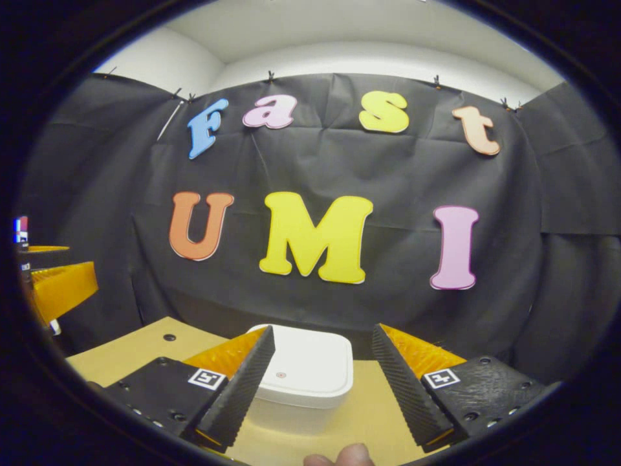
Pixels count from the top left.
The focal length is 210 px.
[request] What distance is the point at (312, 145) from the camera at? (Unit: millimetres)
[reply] approx. 668 millimetres
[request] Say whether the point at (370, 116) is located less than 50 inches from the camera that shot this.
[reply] yes
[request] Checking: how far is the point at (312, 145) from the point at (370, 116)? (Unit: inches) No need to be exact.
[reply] approx. 10 inches
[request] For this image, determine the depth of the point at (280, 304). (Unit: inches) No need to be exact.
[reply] approx. 25 inches
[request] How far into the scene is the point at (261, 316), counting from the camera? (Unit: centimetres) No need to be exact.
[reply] approx. 63 centimetres
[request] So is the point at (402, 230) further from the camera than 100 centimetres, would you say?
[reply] no
